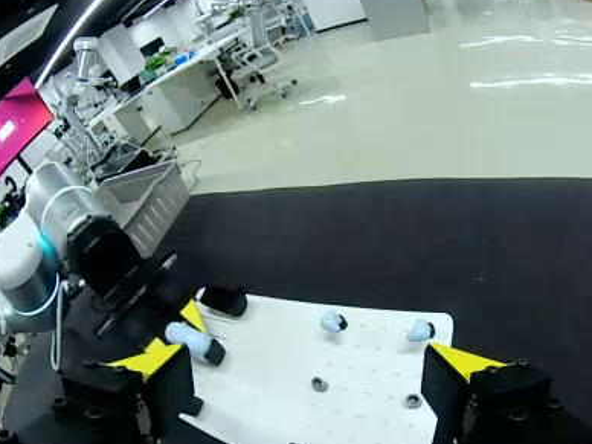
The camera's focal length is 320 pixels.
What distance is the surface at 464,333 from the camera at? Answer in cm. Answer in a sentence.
Looking through the camera, the surface at 464,333 is about 23.0 cm away.
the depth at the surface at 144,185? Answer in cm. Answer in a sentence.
The surface at 144,185 sits 65.7 cm from the camera.
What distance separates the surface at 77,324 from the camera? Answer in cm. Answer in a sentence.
In camera coordinates, the surface at 77,324 has a depth of 48.6 cm.
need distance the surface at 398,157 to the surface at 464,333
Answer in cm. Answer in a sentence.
A string stretched from the surface at 398,157 to the surface at 464,333 would measure 160.2 cm.
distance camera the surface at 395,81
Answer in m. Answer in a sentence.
The surface at 395,81 lies at roughly 2.407 m from the camera.
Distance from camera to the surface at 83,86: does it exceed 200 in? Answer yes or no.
no
